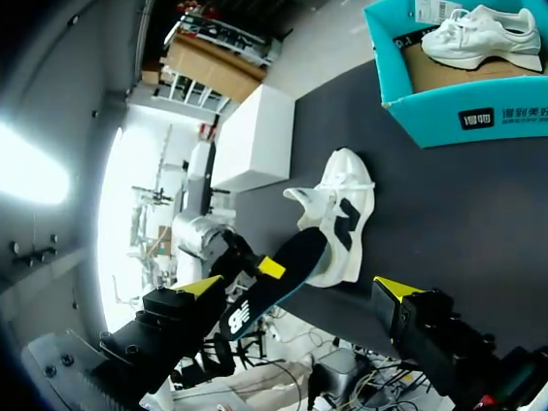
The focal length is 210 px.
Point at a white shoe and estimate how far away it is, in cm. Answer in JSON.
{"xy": [338, 206], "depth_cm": 37.2}
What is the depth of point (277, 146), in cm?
60.6
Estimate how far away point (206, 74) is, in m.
2.673
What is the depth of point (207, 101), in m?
4.262
